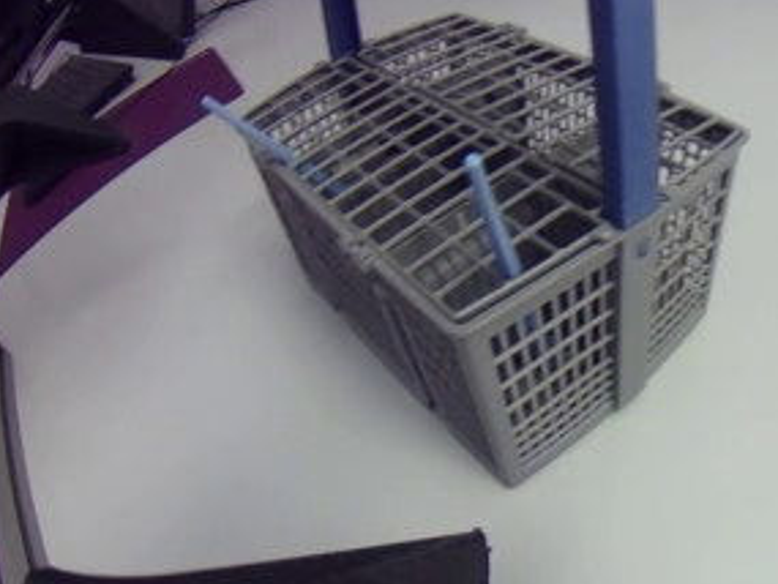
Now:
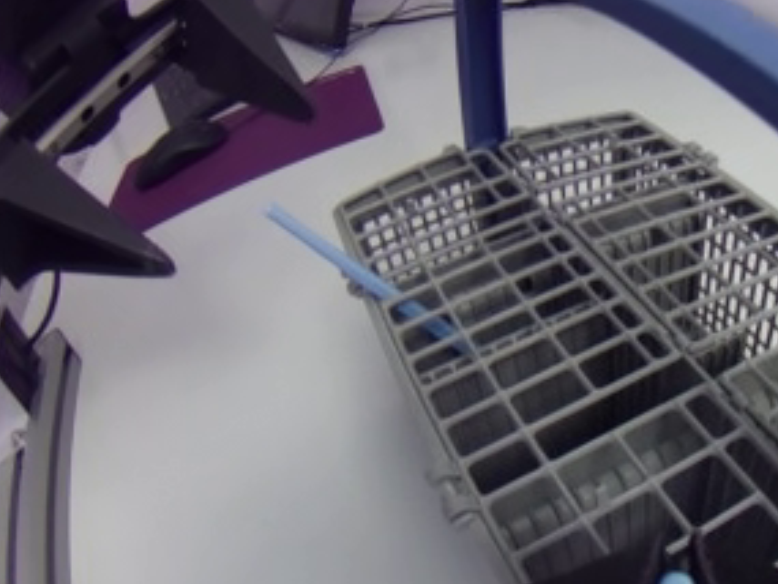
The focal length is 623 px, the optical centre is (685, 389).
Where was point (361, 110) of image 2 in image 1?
[218, 84]
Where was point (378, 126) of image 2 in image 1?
[237, 92]
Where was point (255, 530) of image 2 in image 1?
[196, 420]
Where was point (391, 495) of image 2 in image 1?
[306, 356]
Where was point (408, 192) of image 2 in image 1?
[291, 98]
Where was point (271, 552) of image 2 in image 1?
[213, 432]
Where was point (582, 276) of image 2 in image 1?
[432, 115]
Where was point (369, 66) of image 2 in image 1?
[218, 47]
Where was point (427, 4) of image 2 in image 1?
out of view
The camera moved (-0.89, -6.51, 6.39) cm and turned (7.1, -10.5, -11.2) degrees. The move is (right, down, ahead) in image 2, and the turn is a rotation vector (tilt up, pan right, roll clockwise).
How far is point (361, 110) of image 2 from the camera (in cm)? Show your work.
Match in image 1: (218, 84)
Lens distortion: too large to triangulate
Estimated depth ≈ 54.5 cm
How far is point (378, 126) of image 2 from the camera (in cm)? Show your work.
Match in image 1: (237, 92)
Lens distortion: too large to triangulate
Estimated depth ≈ 51.7 cm
